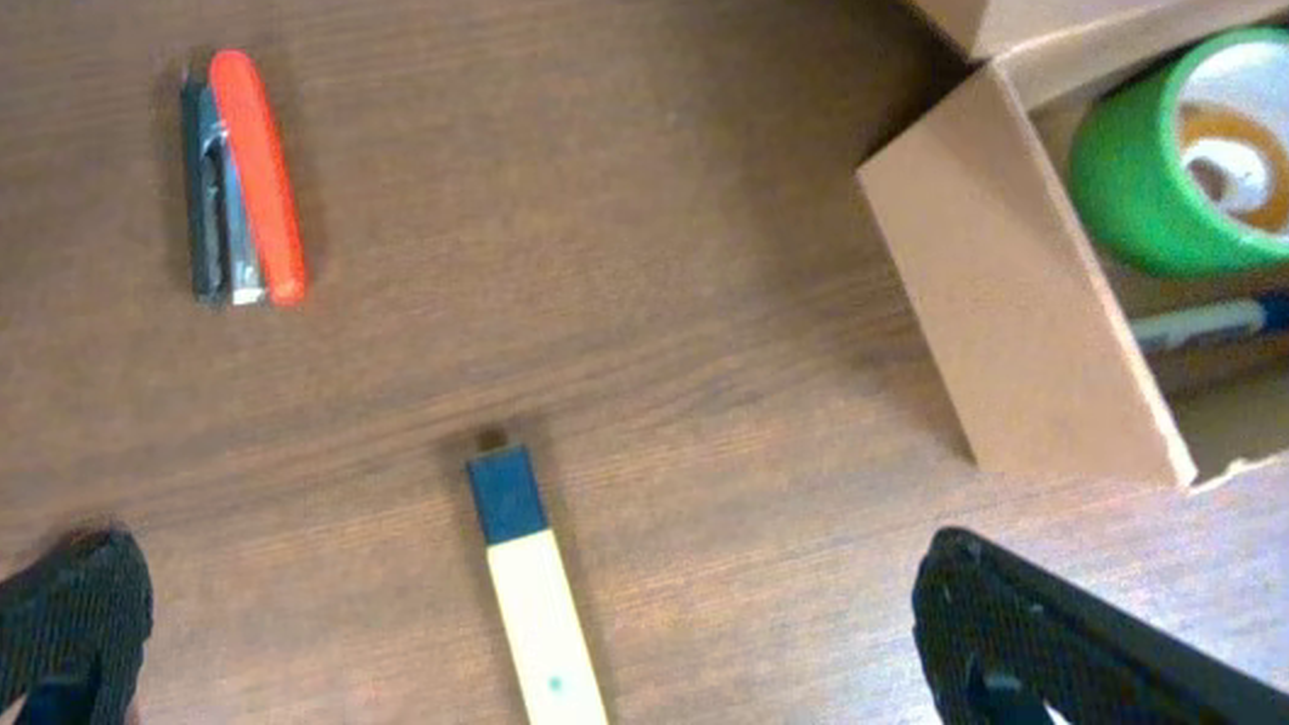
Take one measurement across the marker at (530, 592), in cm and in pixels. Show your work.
Actual size ≈ 2.6 cm
Opposite edges: (500, 601), (568, 581)
Size in pixels = √((568 − 500)² + (601 − 581)²) = 71 px
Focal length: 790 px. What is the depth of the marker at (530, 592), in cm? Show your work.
Depth = focal length × actual size / size in pixels = 790 × 2.6 / 71 = 28.9 cm
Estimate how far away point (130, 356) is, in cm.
31.9
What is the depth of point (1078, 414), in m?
0.26
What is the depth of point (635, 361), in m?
0.32
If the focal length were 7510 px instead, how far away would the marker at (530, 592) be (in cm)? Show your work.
Depth = focal length × actual size / size in pixels = 7510 × 2.6 / 71 = 275.0 cm
